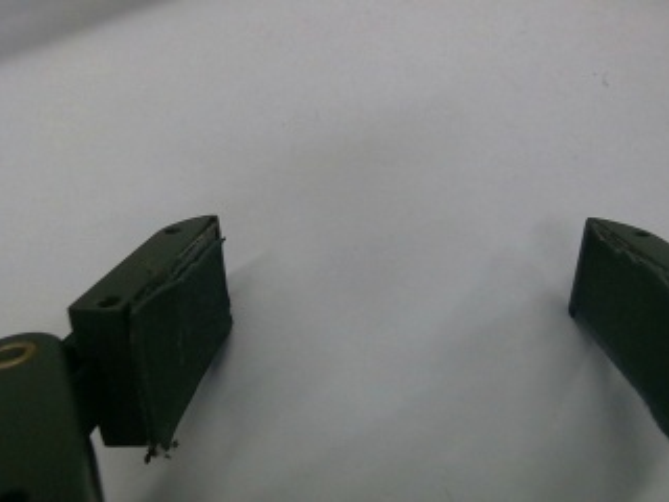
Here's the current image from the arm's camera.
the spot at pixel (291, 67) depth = 14.4 centimetres.
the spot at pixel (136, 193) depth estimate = 12.4 centimetres.
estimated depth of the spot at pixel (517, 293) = 10.5 centimetres.
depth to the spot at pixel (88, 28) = 15.6 centimetres.
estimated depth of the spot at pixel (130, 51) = 15.0 centimetres.
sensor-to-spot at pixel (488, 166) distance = 12.3 centimetres.
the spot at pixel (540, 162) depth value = 12.3 centimetres.
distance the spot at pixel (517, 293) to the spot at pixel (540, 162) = 4.2 centimetres.
